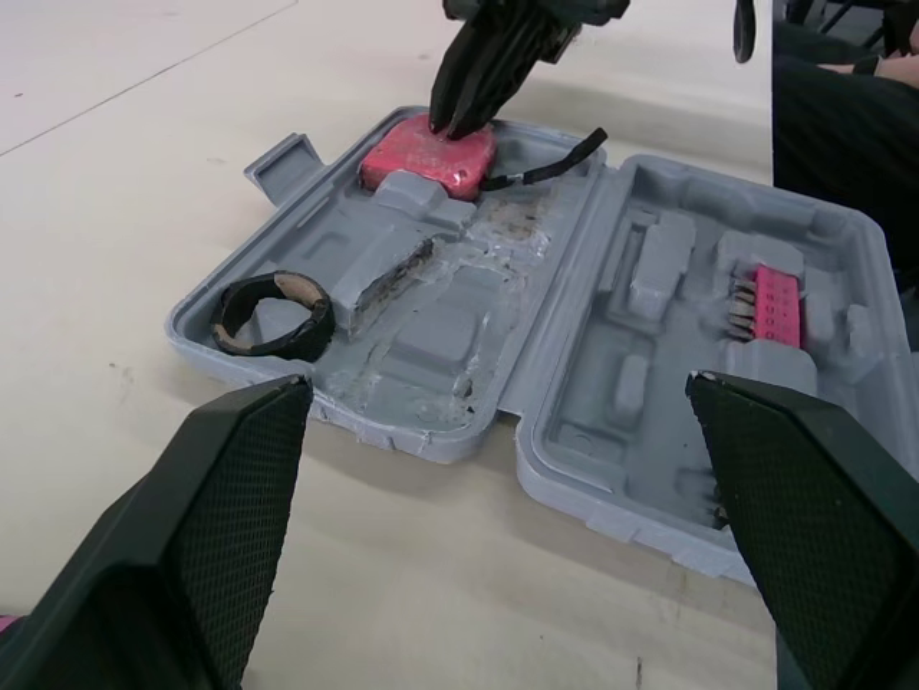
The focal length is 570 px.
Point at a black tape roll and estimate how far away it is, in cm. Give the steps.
Position in the image: (305, 344)
Edges: (216, 309), (334, 319)
Size in the image = √((334 - 216)² + (319 - 309)²) = 118 px
Physical size ≈ 4.4 cm
Distance from the camera = focal length × physical size / size in the image = 570 × 4.4 / 118 = 21.3 cm
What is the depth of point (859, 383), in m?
0.201
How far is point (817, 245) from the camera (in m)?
0.259
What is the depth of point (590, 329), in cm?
21.4
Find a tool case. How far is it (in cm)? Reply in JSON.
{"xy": [560, 302], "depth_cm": 21.6}
